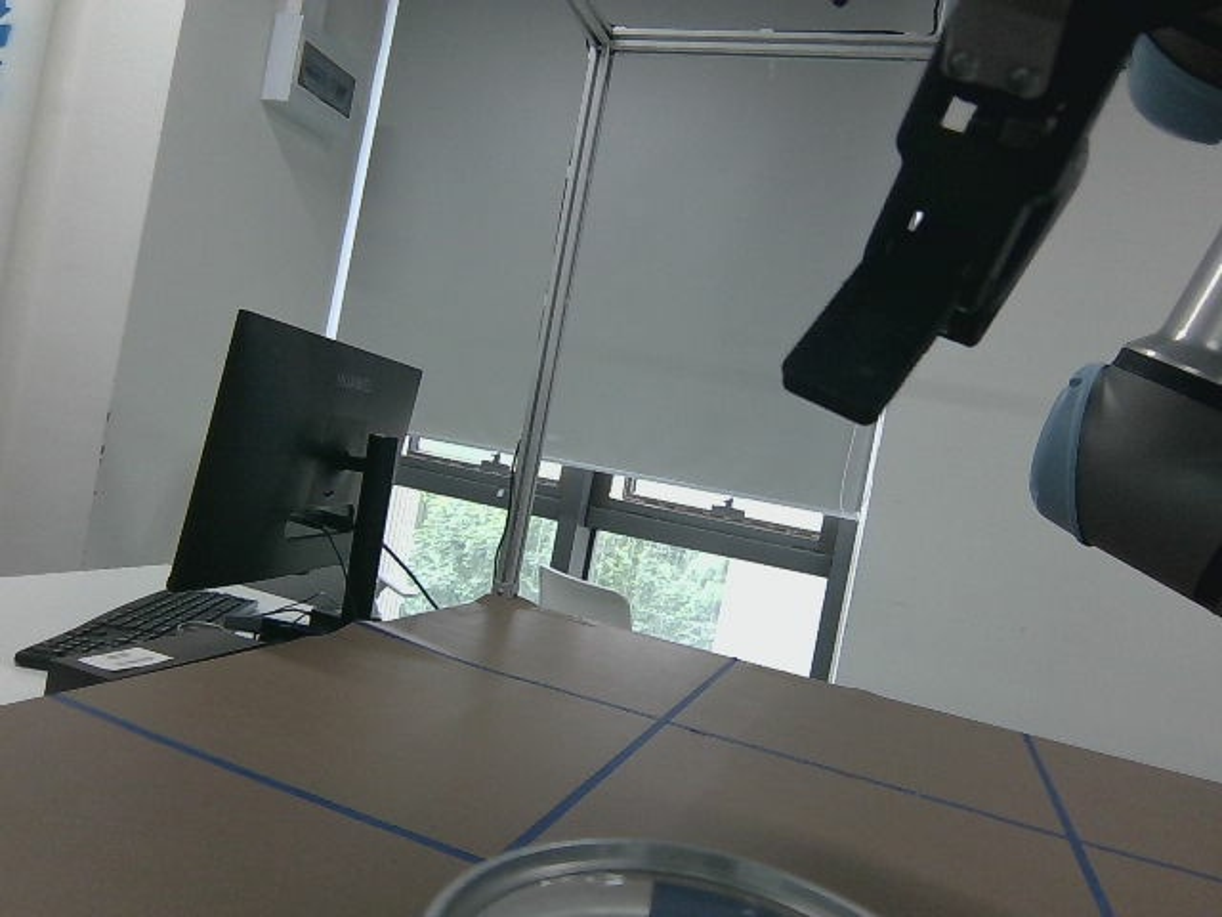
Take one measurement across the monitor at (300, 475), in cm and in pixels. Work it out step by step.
Real size: about 31.4 cm
Edge pixels: (274, 578), (335, 342)
Size in pixels = sqrt((335 - 274)^2 + (578 - 342)^2) = 244 px
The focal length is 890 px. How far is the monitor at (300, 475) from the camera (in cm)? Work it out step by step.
Distance from the camera = focal length * real size / size in pixels = 890 * 31.4 / 244 = 114.5 cm
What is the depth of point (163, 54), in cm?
201.6
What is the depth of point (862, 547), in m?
2.34
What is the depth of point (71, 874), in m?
0.47
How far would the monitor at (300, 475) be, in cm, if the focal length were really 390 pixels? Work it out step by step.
Distance from the camera = focal length * real size / size in pixels = 390 * 31.4 / 244 = 50.2 cm
